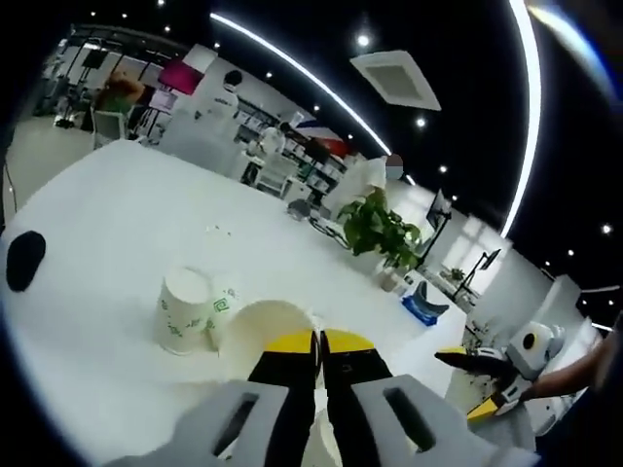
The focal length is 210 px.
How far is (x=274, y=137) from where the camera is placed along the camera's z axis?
3.869 m

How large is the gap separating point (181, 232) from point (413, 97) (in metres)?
2.704

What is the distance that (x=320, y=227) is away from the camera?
3.694 feet

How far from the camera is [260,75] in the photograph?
12.995 feet

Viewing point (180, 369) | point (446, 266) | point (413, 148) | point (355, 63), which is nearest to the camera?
point (180, 369)

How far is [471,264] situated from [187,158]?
593.2cm

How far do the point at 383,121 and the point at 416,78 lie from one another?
2.542 meters

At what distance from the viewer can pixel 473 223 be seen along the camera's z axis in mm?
4426

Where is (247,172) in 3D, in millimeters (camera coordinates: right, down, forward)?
(-1089, -960, 3062)

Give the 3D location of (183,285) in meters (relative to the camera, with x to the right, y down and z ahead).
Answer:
(-0.128, 0.051, 0.164)

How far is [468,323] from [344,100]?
593.7 cm

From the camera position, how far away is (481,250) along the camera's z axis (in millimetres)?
4128

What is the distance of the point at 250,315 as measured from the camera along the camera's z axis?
0.125 m

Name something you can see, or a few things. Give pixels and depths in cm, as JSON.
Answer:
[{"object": "held cup", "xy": [261, 331], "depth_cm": 12.4}, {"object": "upside-down cup", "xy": [184, 311], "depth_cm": 15.0}]

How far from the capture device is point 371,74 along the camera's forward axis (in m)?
1.969

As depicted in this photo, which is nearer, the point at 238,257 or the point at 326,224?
the point at 238,257

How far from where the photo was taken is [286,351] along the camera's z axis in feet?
0.271

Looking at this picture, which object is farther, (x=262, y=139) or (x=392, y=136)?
(x=392, y=136)
